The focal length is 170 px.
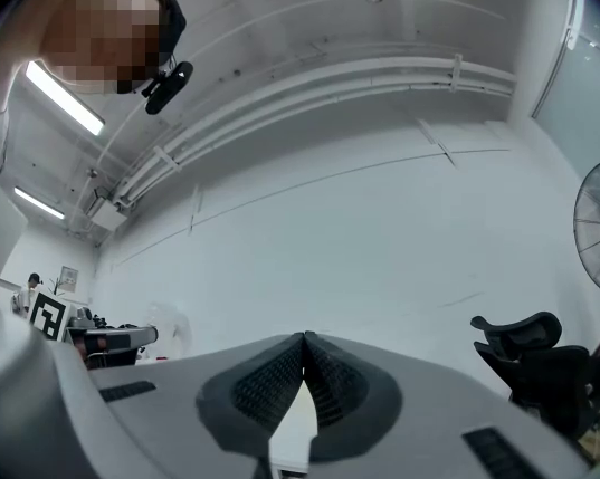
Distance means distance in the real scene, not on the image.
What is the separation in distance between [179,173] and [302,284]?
8.643 feet

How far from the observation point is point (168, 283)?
1.394 metres

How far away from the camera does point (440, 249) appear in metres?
0.829

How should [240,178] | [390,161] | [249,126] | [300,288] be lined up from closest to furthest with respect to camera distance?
[300,288]
[390,161]
[249,126]
[240,178]

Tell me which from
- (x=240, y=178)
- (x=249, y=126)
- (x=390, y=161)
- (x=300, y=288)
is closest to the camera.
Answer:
(x=300, y=288)

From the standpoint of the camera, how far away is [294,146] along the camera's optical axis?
1.630 meters

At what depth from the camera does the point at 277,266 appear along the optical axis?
1.115 meters

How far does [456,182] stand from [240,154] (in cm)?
217.8

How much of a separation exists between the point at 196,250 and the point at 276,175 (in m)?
1.015

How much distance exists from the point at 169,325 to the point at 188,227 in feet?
3.174

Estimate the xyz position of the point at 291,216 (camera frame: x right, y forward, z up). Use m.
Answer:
(-0.067, 1.248, 0.175)

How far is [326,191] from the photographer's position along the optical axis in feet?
4.080

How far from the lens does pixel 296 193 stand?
4.331 ft

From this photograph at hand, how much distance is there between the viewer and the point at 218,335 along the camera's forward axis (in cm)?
103.4

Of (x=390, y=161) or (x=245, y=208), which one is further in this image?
(x=245, y=208)

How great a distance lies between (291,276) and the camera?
41.65 inches

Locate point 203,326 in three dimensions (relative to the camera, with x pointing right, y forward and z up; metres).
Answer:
(-0.735, 1.095, -0.652)

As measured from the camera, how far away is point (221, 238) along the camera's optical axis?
1.375m

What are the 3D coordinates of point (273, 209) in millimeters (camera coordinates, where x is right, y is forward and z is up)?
(-213, 1325, 240)

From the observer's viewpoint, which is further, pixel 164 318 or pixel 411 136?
pixel 411 136

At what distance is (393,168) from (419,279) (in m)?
0.862

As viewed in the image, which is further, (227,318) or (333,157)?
(333,157)

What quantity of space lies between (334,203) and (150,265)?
83.88 inches
